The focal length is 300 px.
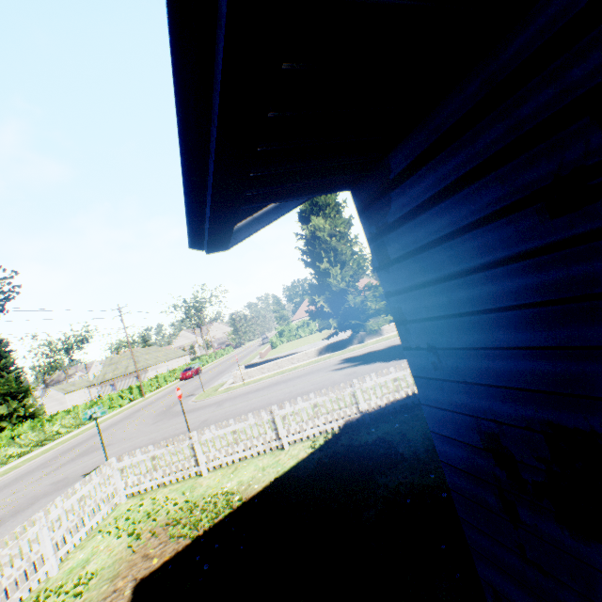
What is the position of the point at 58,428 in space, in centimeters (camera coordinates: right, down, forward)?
(-2115, 1113, 2628)

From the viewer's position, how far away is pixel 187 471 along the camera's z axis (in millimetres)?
8828

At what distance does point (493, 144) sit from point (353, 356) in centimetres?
1954

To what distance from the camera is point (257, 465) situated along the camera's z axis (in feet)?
27.5

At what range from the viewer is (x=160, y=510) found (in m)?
7.59

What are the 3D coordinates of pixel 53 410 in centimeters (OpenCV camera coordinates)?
(-5615, 2482, 6819)

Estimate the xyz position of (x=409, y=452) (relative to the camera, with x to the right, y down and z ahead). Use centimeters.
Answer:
(238, 332, 658)

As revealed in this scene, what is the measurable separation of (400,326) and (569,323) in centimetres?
116

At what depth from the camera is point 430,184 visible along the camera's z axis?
5.90 feet

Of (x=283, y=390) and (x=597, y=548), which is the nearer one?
(x=597, y=548)

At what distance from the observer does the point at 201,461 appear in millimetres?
8797

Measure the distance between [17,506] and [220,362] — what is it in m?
47.1

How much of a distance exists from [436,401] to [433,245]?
118 centimetres

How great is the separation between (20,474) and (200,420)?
1109 cm

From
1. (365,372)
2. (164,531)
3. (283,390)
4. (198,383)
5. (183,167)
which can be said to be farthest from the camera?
(198,383)

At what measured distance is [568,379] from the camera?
55.2 inches

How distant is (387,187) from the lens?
213 centimetres

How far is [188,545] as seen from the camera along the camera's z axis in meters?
5.86

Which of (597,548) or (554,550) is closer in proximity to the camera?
(597,548)

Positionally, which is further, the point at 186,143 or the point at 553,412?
the point at 553,412

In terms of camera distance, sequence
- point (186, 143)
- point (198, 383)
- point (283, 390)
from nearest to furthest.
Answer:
point (186, 143) < point (283, 390) < point (198, 383)

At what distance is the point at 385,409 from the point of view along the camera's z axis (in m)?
8.88

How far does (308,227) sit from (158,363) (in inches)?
2039
